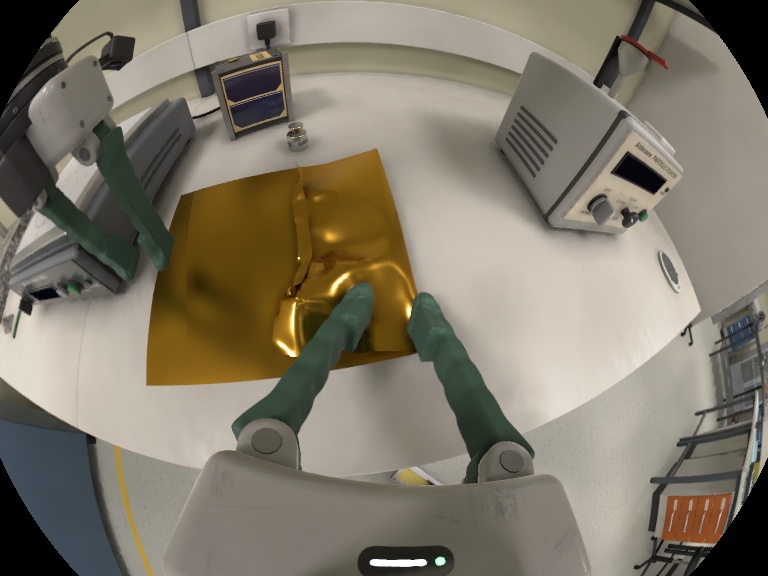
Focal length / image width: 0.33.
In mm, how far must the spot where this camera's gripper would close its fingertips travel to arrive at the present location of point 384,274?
28

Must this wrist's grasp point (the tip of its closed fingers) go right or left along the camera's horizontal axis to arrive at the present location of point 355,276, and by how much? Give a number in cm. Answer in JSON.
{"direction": "left", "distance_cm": 2.6}

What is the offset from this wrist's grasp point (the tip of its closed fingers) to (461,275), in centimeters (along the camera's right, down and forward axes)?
(6.2, -2.5, 3.4)

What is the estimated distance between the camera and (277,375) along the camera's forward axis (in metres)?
0.159

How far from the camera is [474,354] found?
0.181 metres

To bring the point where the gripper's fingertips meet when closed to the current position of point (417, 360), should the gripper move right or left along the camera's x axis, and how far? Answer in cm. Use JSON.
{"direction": "right", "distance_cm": 1.9}

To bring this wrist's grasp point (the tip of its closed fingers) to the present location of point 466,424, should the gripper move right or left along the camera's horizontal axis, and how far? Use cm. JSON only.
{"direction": "right", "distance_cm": 3.0}

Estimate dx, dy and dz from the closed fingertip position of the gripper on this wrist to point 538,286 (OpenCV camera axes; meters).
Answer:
(0.146, -0.016, 0.040)

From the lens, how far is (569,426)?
36.24 inches

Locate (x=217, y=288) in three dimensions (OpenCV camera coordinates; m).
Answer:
(-0.140, 0.000, 0.181)

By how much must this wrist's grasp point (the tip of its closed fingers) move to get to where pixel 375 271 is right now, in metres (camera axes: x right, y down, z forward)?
(-0.011, -0.027, 0.010)

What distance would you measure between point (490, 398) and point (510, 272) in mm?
159

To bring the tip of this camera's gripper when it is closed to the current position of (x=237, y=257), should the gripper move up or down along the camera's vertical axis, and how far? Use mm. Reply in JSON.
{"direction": "up", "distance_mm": 42}

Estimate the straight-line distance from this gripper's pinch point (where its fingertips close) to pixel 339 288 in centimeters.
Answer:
3.9

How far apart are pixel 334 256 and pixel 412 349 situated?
3.61 inches

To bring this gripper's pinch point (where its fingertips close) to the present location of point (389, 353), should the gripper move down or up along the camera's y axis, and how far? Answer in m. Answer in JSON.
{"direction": "down", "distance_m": 0.031}

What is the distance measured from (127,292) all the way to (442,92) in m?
0.624

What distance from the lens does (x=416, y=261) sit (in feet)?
0.694

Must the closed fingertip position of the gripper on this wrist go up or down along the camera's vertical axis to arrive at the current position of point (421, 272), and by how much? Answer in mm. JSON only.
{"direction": "up", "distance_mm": 28}

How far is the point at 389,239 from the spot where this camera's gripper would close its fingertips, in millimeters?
58
